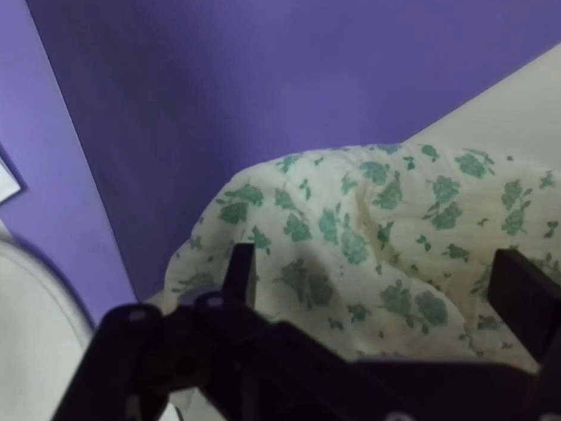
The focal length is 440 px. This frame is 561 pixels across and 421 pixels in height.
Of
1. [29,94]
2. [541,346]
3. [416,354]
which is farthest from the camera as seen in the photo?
[29,94]

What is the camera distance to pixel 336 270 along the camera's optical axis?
184mm

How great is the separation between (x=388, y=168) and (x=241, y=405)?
122 mm

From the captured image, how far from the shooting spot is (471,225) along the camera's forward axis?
20.4cm

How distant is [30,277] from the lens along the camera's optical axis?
24.9cm

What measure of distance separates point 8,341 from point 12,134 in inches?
4.68

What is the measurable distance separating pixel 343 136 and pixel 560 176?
106 mm

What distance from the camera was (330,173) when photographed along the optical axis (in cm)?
18.7

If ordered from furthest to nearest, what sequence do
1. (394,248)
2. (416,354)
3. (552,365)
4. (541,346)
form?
(394,248) > (416,354) > (541,346) > (552,365)

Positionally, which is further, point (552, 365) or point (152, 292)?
point (152, 292)

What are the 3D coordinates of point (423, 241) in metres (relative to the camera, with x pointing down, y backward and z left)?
(0.015, -0.206, -0.068)

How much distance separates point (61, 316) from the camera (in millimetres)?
252

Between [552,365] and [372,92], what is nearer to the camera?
[552,365]

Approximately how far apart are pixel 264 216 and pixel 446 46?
4.74 inches

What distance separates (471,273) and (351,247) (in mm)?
79

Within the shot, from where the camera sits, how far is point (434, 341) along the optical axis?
0.551ft

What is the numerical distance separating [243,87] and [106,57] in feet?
0.23

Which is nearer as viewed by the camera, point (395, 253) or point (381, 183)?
point (381, 183)

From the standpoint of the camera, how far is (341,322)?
193 mm

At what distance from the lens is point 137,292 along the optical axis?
244 mm

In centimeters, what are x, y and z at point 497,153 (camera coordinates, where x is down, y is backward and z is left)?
(-2.8, -21.4, -10.8)

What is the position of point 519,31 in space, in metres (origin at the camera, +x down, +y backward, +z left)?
(-0.086, -0.207, -0.114)

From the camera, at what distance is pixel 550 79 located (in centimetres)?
20.9
